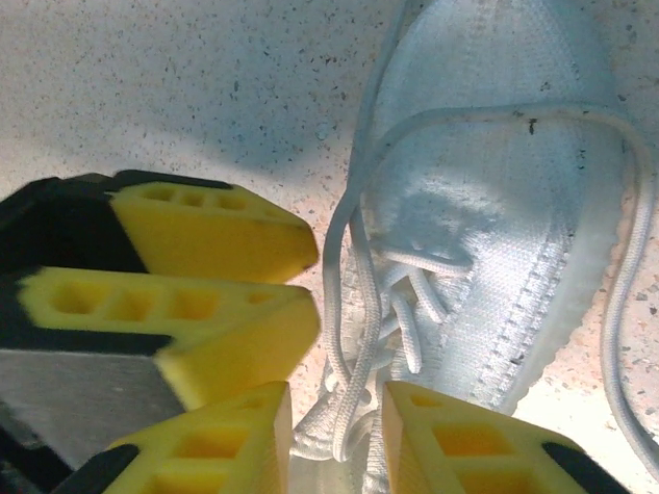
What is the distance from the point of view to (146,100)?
0.276m

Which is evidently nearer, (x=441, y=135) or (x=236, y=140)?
(x=441, y=135)

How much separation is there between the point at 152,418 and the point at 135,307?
24 mm

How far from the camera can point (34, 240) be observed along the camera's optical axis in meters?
0.116

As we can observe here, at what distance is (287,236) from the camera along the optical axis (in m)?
0.129

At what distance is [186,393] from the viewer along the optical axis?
3.14 inches

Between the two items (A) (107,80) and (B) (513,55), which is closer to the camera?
(B) (513,55)

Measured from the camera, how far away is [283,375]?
3.84 inches

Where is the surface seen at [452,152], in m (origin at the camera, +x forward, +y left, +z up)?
(0.142, -0.043, 0.033)

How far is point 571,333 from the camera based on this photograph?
0.466 ft

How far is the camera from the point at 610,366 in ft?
0.484

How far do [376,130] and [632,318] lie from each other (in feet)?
0.370

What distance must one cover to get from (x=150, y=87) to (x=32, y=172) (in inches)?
8.45

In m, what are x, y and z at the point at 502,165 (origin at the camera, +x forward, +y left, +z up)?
(0.132, -0.056, 0.026)

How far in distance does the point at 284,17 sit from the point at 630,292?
0.193 metres

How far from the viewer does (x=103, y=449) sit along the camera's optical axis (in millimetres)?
88

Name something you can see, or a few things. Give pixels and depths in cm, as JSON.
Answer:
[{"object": "shoe", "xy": [496, 205], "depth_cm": 13.4}]

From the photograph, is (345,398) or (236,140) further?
(236,140)
